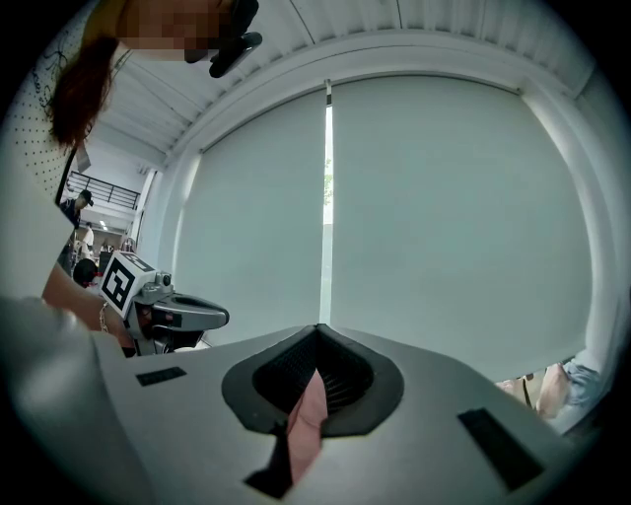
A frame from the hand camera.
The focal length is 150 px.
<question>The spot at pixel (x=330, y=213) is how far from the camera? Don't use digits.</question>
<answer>Seventy centimetres</answer>
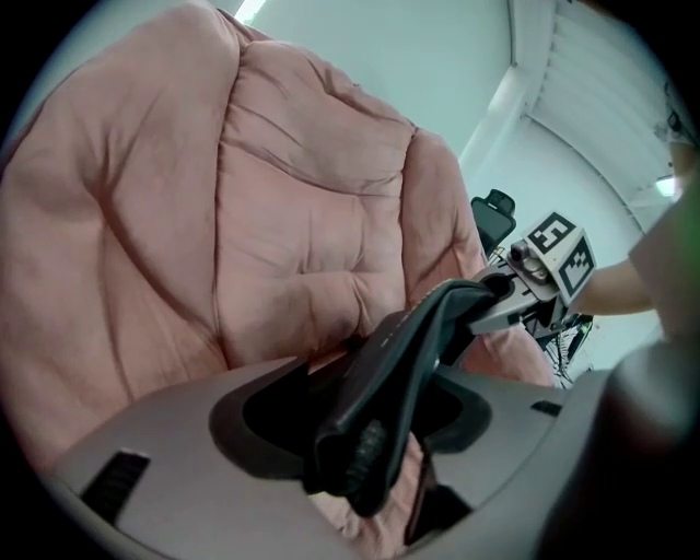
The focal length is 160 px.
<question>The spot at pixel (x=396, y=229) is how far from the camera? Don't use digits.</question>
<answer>Thirty-four centimetres</answer>
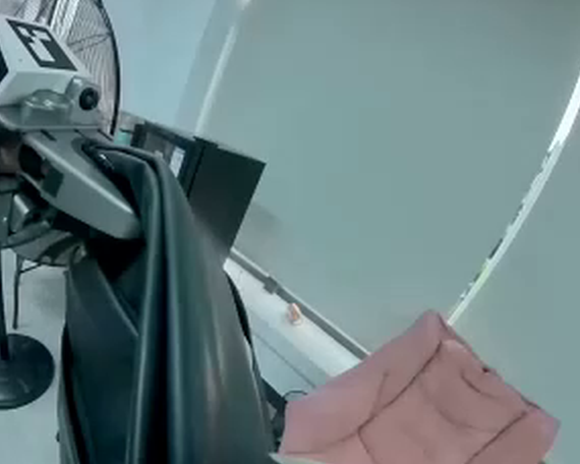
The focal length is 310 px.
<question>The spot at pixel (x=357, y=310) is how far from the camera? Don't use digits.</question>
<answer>One hundred forty-four centimetres</answer>
